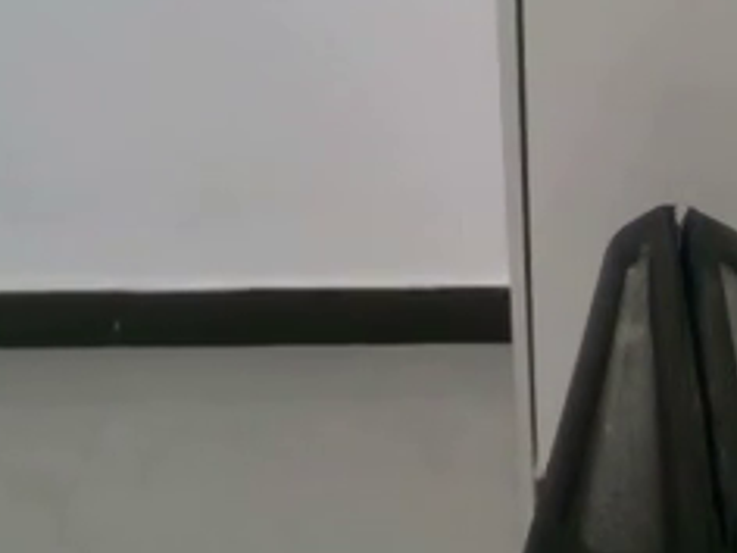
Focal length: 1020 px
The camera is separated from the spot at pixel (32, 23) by 31.3 inches.
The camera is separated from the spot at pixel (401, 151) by 32.2 inches.
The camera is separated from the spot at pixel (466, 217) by 33.6 inches.
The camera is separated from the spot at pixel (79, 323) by 38.3 inches.
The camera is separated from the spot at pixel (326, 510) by 33.0 inches.
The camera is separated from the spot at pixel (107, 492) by 35.0 inches.
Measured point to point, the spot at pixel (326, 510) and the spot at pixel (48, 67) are 15.4 inches apart.
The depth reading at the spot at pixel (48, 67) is 32.1 inches.
